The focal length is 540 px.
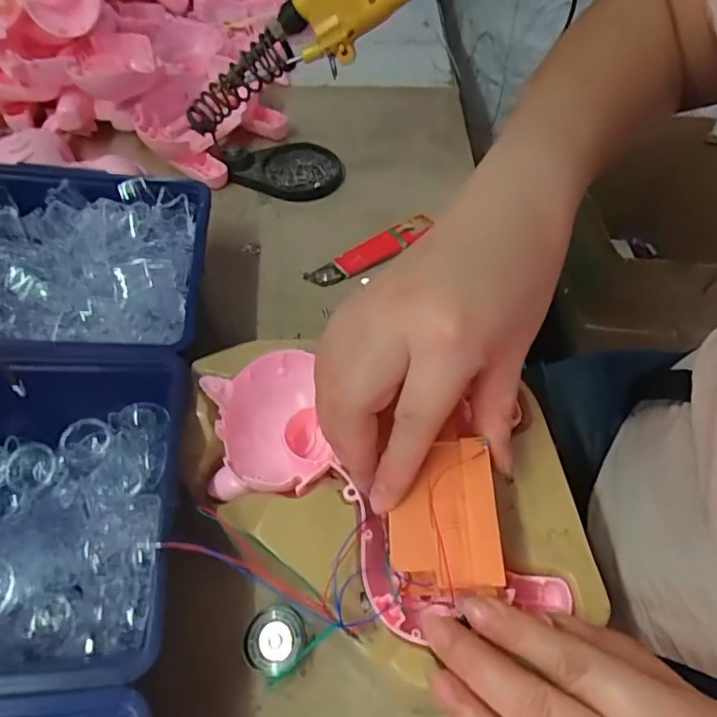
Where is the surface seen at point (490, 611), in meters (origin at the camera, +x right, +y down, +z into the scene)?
(0.048, 0.092, 0.199)

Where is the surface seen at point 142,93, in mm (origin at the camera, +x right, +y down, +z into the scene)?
(-164, -201, 414)

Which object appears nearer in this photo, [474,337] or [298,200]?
[474,337]

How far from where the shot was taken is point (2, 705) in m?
0.182

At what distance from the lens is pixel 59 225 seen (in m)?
0.338

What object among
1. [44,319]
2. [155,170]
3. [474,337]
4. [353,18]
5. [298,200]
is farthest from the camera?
[155,170]

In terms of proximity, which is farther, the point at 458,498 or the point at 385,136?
the point at 385,136

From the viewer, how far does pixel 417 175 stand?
445 millimetres

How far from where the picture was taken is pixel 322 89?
51.9 centimetres

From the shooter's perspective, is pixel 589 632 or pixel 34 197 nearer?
pixel 589 632

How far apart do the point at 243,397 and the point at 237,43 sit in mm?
429

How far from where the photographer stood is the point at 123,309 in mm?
314

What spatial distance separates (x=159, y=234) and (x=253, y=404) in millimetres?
135

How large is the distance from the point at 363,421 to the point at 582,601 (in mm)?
123

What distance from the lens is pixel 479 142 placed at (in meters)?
0.821

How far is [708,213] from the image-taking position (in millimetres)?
1009

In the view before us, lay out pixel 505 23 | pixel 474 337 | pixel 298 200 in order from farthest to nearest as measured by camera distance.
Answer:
pixel 505 23, pixel 298 200, pixel 474 337

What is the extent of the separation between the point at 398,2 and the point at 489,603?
14.00 inches

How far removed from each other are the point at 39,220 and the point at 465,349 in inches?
11.32

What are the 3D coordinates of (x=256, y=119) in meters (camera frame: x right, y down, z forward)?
(-0.088, -0.206, 0.468)

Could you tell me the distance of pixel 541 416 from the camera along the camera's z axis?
10.93 inches

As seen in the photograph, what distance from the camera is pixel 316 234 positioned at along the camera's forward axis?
41.8 cm

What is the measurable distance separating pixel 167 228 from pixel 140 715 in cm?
25.9
